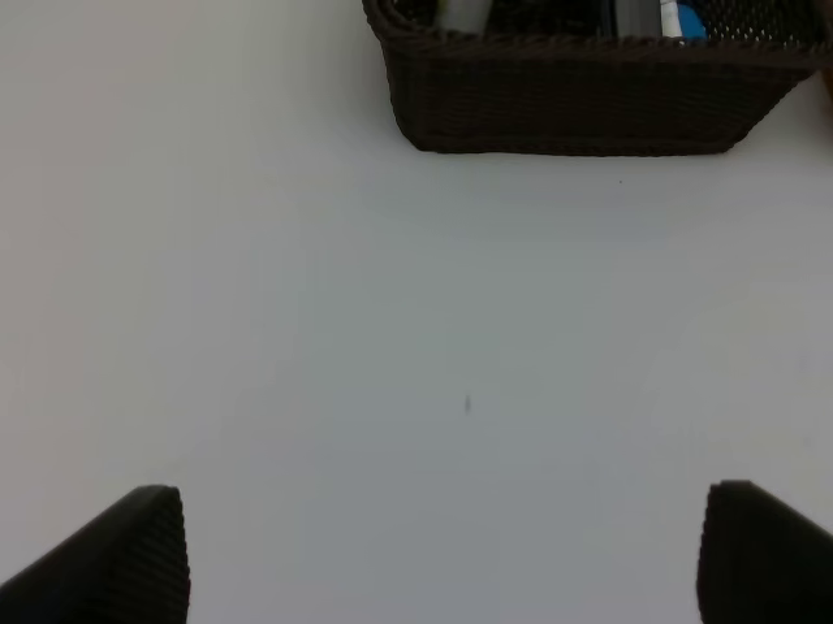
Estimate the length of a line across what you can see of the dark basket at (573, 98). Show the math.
True span ≈ 25.0 cm
Edges: (387, 78), (807, 78)
Span in the image = 807 − 387 = 420 px
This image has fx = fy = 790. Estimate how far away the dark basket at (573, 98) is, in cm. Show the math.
Distance from the camera = focal length × true span / span in the image = 790 × 25.0 / 420 = 47.0 cm
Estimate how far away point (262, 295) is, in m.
0.441
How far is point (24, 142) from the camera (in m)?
0.492
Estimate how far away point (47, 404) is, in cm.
38.2
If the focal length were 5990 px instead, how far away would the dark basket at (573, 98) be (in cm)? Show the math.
Distance from the camera = focal length × true span / span in the image = 5990 × 25.0 / 420 = 356.5 cm
